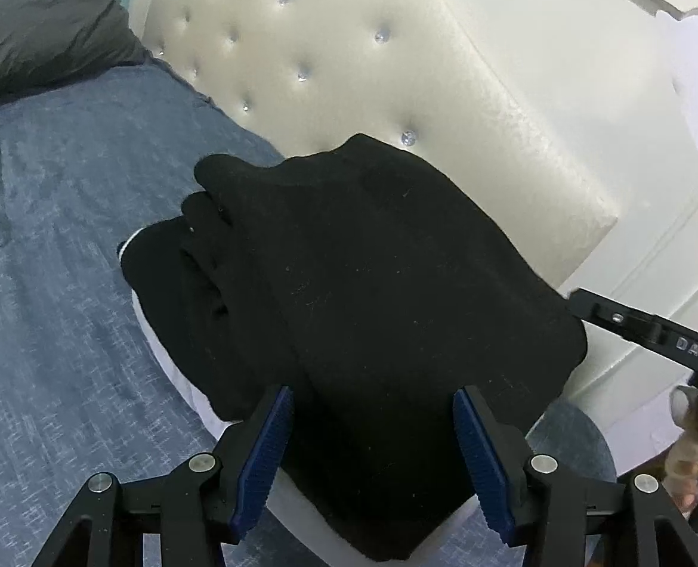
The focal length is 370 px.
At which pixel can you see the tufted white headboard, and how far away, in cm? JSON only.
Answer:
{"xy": [371, 66], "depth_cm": 40.6}

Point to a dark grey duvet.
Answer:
(13, 42)

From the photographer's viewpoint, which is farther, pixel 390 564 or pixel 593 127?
pixel 593 127

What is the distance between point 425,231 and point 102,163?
0.476 metres

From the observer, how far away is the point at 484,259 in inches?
8.52

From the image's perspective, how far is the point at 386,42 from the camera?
1.251 feet

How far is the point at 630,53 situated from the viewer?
9.21 inches

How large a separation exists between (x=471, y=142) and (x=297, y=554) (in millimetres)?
423

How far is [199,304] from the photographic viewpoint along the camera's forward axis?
221 millimetres

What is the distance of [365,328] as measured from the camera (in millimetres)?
165

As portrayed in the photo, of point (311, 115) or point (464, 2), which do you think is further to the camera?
point (311, 115)

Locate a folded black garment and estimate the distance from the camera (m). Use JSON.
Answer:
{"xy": [371, 275], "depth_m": 0.185}

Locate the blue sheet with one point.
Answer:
(13, 304)

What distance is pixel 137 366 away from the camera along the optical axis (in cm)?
27.4

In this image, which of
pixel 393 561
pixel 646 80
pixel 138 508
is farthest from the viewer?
pixel 646 80

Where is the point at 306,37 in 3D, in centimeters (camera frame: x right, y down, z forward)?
(-6.5, -35.2, 43.9)

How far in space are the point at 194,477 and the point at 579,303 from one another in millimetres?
215

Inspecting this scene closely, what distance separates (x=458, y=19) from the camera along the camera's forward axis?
329mm

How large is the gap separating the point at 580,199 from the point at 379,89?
0.270 metres

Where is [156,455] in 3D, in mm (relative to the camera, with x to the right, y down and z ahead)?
(-149, 128, 230)

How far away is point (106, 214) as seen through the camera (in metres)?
0.374
